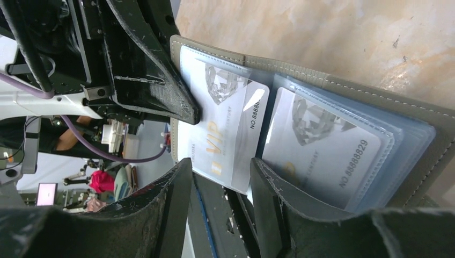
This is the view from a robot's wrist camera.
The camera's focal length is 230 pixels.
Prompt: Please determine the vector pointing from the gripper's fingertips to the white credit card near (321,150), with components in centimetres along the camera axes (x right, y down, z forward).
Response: 5.0, -1.1, -3.7

